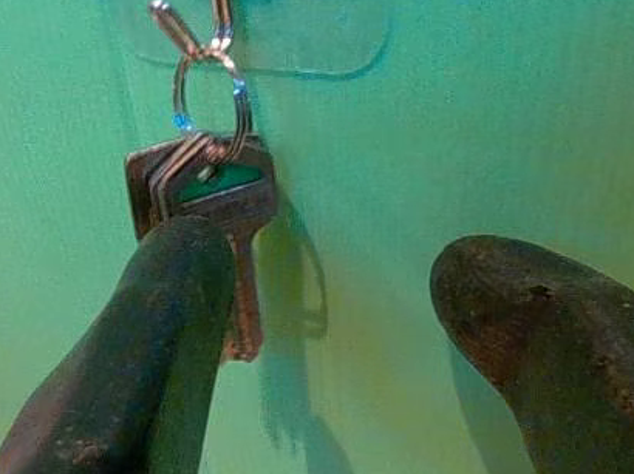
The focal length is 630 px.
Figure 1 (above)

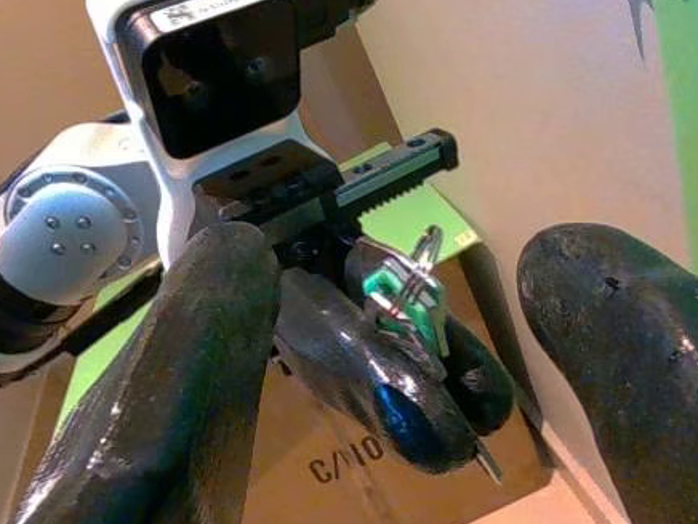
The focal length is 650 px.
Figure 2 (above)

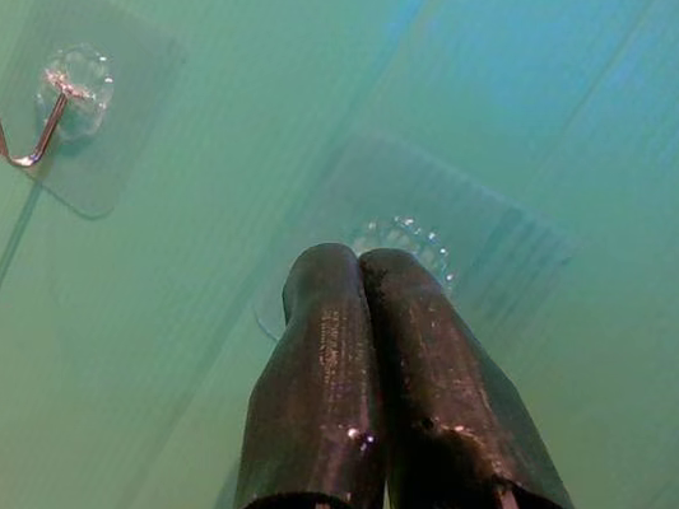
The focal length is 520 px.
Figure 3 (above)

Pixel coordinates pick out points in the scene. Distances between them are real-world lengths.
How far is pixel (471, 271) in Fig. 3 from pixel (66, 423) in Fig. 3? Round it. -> 13cm
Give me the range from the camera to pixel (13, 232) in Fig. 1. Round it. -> 16cm
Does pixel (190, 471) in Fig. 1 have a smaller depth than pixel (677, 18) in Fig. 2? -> yes
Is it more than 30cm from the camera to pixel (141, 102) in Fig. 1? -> no
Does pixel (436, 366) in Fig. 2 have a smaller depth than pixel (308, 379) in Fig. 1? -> yes
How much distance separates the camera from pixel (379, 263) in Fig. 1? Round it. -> 12cm
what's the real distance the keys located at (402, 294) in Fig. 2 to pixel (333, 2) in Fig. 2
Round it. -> 10cm
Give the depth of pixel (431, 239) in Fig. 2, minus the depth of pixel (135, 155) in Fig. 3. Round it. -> 4cm
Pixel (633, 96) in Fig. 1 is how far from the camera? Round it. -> 8cm
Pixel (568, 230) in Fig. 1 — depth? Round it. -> 9cm
